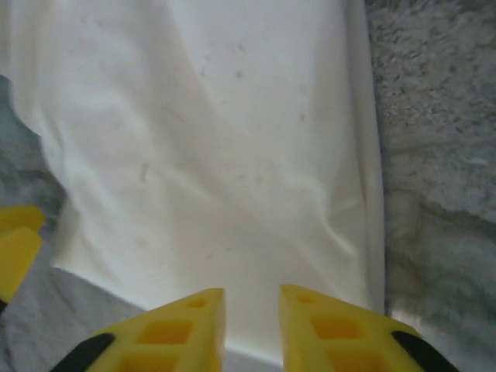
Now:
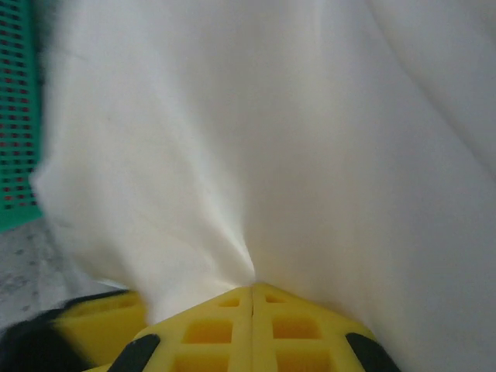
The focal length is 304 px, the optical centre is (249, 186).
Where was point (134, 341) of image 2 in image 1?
on the gripper
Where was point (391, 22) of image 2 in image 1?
out of view
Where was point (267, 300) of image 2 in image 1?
on the gripper
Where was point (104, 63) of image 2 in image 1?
out of view
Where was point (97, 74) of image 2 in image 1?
out of view
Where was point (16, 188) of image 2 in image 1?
out of view
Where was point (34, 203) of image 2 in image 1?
out of view
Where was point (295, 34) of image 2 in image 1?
out of view
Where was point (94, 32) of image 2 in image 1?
out of view
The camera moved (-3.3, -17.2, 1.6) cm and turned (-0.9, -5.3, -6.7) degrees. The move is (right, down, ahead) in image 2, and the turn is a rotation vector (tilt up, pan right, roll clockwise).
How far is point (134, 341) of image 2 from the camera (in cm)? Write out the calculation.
In image 1: it moves with the camera, so can't triangulate
Depth by eye ~ 6.3 cm
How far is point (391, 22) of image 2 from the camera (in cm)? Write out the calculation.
In image 1: out of view, so can't triangulate
Depth by eye ~ 7.5 cm
